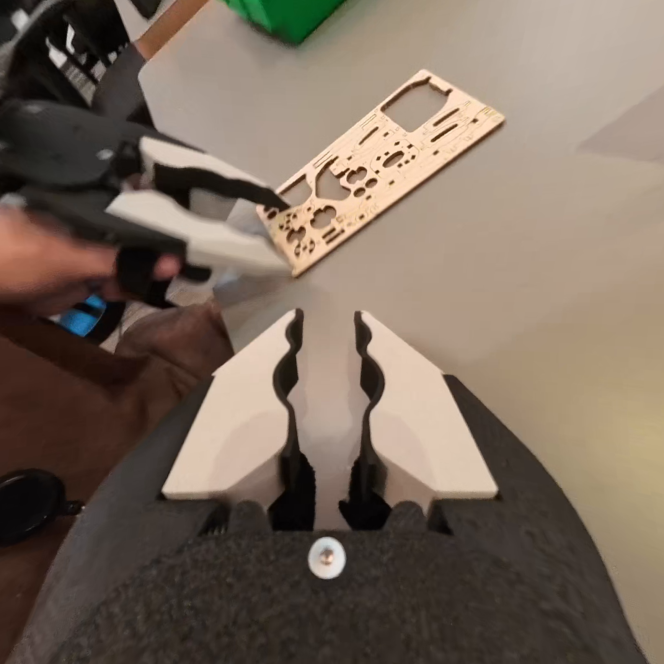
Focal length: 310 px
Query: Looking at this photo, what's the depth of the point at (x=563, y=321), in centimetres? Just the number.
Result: 14.5
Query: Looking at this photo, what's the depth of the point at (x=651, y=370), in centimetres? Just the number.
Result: 12.5
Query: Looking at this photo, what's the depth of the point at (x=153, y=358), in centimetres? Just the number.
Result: 24.5
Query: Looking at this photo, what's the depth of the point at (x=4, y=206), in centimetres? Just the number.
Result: 17.5
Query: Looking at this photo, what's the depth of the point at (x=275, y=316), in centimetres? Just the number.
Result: 21.8
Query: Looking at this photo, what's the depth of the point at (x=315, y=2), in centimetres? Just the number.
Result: 32.4
